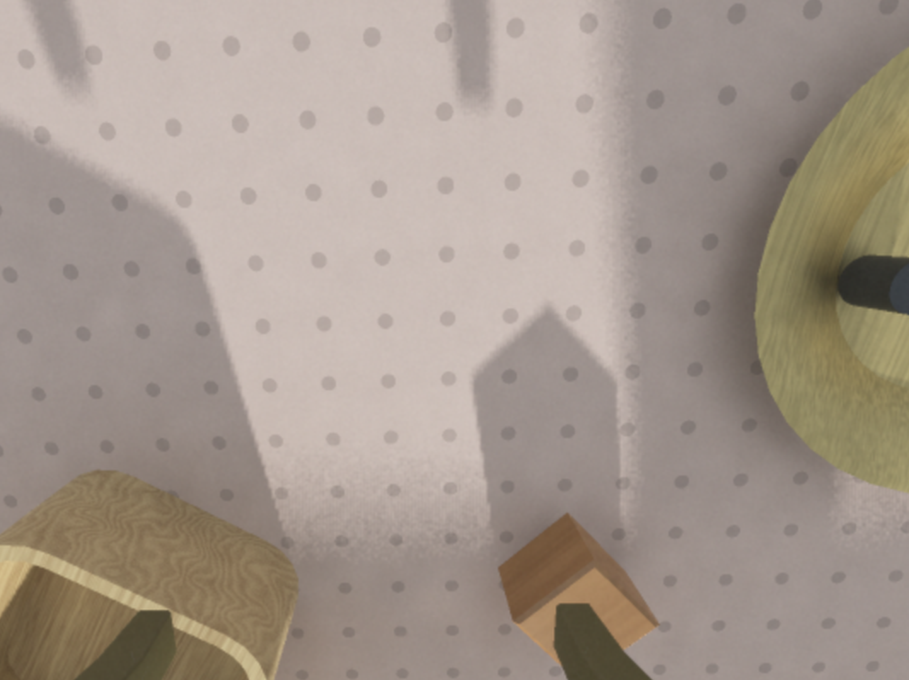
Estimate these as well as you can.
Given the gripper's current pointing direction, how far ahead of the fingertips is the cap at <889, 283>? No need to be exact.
approximately 3 centimeters
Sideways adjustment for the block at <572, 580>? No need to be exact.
right by 6 centimeters
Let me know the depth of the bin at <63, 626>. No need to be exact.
approximately 23 centimeters
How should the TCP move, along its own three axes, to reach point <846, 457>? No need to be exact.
right by 15 centimeters, up by 3 centimeters, forward by 4 centimeters
